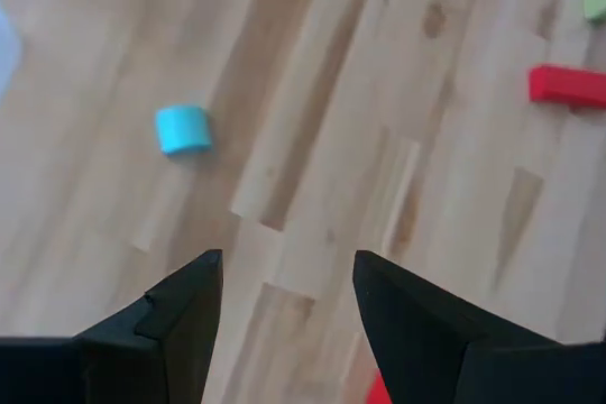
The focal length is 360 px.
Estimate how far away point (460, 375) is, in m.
0.06
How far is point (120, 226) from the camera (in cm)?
26.0
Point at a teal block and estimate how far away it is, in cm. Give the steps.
Pixel: (182, 128)
Opposite edges: (156, 132), (210, 126)
Size in the image = sqrt((210 - 156)^2 + (132 - 126)^2) = 54 px
True size: about 3.9 cm
Depth = focal length * true size / size in the image = 360 * 3.9 / 54 = 26.0 cm
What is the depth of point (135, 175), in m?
0.26
